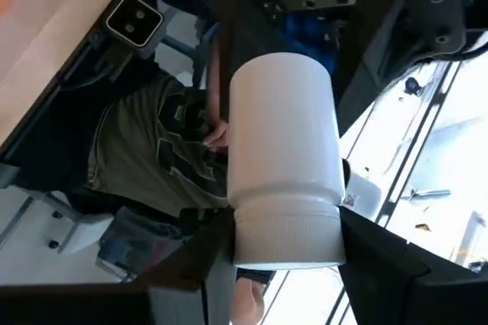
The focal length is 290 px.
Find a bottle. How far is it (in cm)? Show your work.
Location: (284, 153)
Edges: (286, 52), (286, 269)
Span in the image = 269 - 52 = 217 px
Actual span: about 7.2 cm
Depth = focal length * actual span / span in the image = 290 * 7.2 / 217 = 9.6 cm
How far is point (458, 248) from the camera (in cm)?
250.3
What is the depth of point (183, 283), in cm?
5.7
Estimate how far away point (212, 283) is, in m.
0.067
